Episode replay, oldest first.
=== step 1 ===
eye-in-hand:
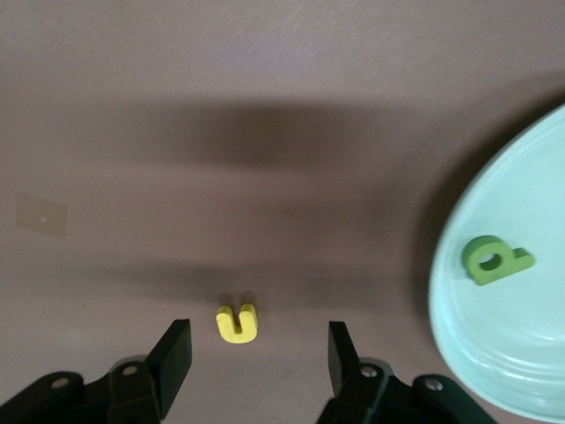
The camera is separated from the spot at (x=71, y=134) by 18.1 centimetres.
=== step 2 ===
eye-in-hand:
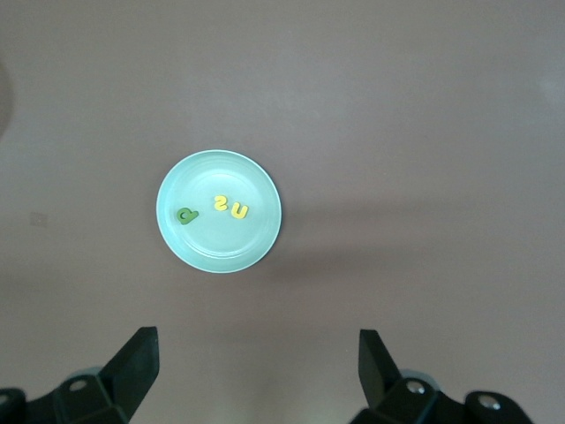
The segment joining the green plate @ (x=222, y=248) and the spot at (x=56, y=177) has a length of 30.0 centimetres.
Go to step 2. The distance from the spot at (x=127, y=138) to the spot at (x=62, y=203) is 16.2 centimetres.
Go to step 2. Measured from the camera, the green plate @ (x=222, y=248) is 56.9 centimetres away.
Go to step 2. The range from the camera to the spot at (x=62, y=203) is 57.0 centimetres.
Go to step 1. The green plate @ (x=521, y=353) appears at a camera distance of 20.6 centimetres.
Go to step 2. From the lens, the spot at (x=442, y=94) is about 52.0 centimetres away.
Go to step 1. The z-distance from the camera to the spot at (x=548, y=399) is 20.4 centimetres.
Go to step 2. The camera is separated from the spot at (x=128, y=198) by 56.6 centimetres.
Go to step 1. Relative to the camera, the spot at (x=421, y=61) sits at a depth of 16.0 centimetres.
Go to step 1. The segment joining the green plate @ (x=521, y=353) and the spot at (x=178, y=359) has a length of 20.1 centimetres.
